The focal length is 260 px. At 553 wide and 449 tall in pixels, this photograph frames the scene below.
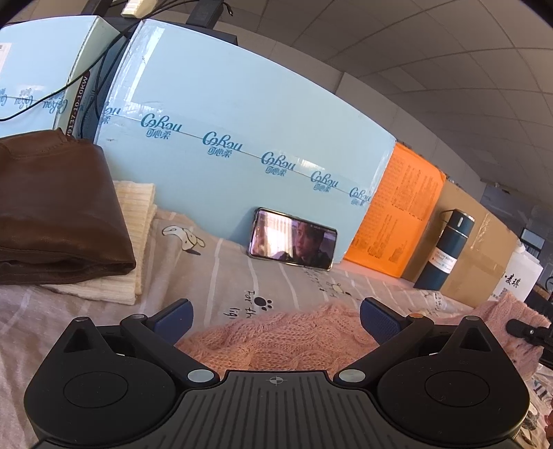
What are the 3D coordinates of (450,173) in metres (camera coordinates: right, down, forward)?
(3.521, -1.315, 4.297)

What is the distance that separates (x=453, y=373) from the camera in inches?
2.02

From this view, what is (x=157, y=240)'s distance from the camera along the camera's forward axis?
0.826 feet

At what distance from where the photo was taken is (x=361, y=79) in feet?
11.261

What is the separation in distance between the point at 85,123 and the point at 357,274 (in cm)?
52.6

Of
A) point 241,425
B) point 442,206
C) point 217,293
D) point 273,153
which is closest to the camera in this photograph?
point 241,425

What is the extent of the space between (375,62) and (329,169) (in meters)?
3.392

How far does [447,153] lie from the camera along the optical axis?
4120mm

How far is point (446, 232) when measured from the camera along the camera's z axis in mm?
498

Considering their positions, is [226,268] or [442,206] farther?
[442,206]

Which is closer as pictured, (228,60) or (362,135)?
(228,60)

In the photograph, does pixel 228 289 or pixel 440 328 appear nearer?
pixel 440 328

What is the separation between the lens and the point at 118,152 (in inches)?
10.48

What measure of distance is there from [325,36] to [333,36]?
12.3 cm

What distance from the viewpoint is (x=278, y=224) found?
0.385m

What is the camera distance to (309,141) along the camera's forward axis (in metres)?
0.360

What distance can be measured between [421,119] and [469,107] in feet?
4.686

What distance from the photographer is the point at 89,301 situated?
0.489ft

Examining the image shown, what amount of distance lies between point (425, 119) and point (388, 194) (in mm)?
4384

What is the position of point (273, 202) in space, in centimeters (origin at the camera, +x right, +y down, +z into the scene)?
(-0.6, -5.2, 37.9)

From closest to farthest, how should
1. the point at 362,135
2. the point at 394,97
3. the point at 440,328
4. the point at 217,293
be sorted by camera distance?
the point at 440,328
the point at 217,293
the point at 362,135
the point at 394,97

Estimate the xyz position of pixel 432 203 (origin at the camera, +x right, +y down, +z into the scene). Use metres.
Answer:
(0.359, -0.079, 0.519)

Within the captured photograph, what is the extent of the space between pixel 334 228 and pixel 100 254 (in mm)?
369
